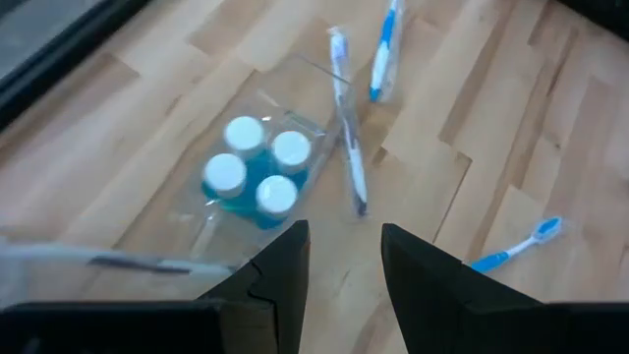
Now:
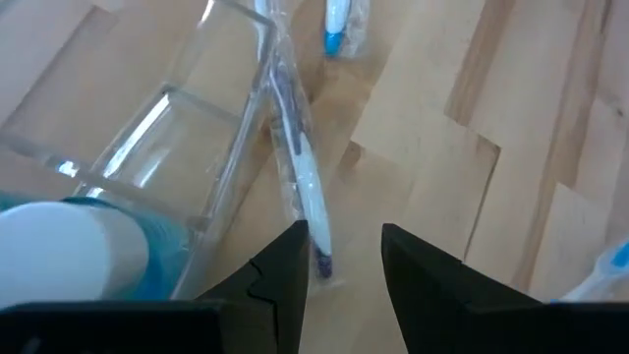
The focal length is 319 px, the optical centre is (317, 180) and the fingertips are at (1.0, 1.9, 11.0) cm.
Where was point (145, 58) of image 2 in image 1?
[277, 96]
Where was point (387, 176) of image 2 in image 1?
[400, 168]
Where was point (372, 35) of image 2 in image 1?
[397, 90]
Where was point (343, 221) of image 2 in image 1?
[373, 189]
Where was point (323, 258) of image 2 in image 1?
[362, 203]
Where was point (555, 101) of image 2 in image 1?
[512, 135]
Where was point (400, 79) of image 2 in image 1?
[412, 115]
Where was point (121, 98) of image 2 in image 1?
[264, 115]
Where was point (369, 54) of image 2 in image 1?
[394, 101]
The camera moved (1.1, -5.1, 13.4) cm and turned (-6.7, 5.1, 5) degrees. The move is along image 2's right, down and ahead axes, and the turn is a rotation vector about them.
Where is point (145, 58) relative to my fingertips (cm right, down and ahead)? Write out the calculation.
Match in image 1: (277, 96)
Lens distortion: small
With the camera's turn undone = (277, 96) rotated by (6.7, -5.1, -5) degrees = (236, 58)
Disparity in x = 236 - 145 = 91 px
Pixels from centre = 236 - 317 = -81 px
Depth = (focal length * move right - pixels from centre * move ahead) / disparity = (319 * 1.1 - (-81) * 13.4) / 91 = (350.9 - (-1085.4)) / 91 = 1436.3 / 91 = 15.8 cm
Right of the camera = (x - centre x) * depth / focal length = (145 - 317) * 15.8 / 319 = -8.5 cm
Down from the camera = (y - centre y) * depth / focal length = (58 - 180) * 15.8 / 319 = -6.0 cm
Offset = (right, down, depth) - fingertips = (-8.5, -6.0, 15.8) - (1.0, 1.9, 11.0) = (-9.5, -7.9, 4.8) cm
Would the fingertips close on that exact spot? no
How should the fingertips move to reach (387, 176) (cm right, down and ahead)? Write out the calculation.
Match in image 1: (400, 168)
Lens distortion: small
With the camera's turn undone = (400, 168) rotated by (6.7, -5.1, -5) degrees = (368, 125)
Disparity in y = 125 - 176 = -51 px
Pixels from centre = 125 - 180 = -55 px
Depth = (focal length * move down - pixels from centre * move ahead) / disparity = (319 * (-5.1) - (-55) * 13.4) / (-51) = (-1626.9 - (-737)) / (-51) = -889.9 / (-51) = 17.4 cm
Right of the camera = (x - centre x) * depth / focal length = (387 - 317) * 17.4 / 319 = 3.8 cm
Down from the camera = (y - centre y) * depth / focal length = (176 - 180) * 17.4 / 319 = -0.2 cm
Offset = (right, down, depth) - fingertips = (3.8, -0.2, 17.4) - (1.0, 1.9, 11.0) = (2.8, -2.1, 6.4) cm
Would the fingertips close on that exact spot? no
